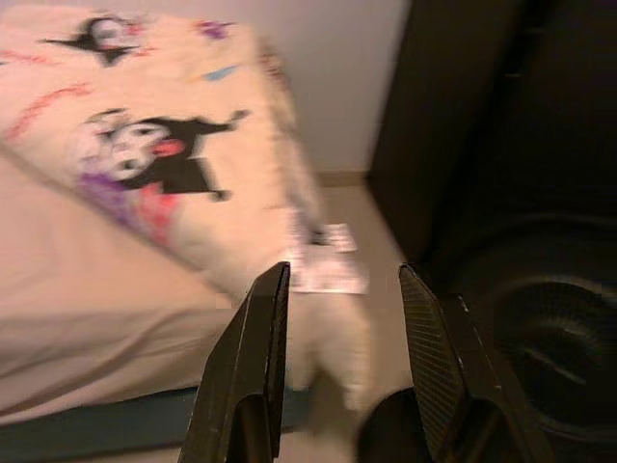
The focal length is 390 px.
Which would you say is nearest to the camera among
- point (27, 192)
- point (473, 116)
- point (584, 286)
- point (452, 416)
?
point (452, 416)

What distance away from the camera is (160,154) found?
1.693 feet

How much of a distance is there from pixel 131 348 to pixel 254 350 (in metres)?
0.483

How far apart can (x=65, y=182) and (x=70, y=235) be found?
9.5 cm

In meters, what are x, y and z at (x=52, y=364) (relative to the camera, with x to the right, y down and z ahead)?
(-0.316, 0.169, 0.483)

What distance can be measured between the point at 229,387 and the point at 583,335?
0.515 metres

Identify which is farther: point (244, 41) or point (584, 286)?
point (244, 41)

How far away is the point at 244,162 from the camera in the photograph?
509 millimetres

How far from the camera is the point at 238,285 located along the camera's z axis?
1.466 feet

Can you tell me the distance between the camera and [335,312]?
1.365 feet

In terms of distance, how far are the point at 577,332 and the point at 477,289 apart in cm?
11.9

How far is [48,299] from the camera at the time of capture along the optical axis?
18.07 inches

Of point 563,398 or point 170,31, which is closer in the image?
point 563,398

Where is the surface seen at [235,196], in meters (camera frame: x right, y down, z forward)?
(-0.087, -0.038, 0.474)

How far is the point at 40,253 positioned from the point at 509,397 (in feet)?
1.887

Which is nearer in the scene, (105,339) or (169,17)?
(105,339)

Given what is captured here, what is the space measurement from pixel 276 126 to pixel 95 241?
11.60 inches

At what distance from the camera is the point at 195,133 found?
55.4 cm

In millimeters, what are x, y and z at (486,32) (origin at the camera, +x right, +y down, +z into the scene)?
(381, -416, 830)

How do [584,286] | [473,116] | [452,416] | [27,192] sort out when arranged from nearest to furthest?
[452,416] < [584,286] < [27,192] < [473,116]

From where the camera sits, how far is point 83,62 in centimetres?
81.2

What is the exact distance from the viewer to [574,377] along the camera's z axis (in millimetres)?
457

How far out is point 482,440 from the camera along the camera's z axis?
0.225ft
